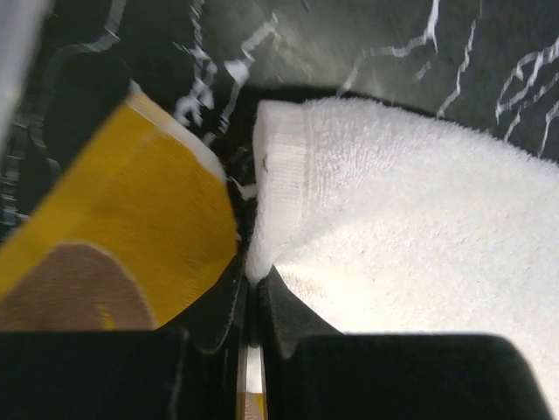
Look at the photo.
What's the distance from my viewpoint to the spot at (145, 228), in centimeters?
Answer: 15.2 cm
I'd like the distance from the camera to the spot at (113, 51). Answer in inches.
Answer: 5.1 in
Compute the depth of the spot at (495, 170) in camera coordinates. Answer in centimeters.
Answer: 17.1 cm
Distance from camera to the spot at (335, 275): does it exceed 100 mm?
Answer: Yes
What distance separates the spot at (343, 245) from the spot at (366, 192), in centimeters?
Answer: 2.5 cm
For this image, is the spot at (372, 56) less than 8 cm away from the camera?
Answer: No
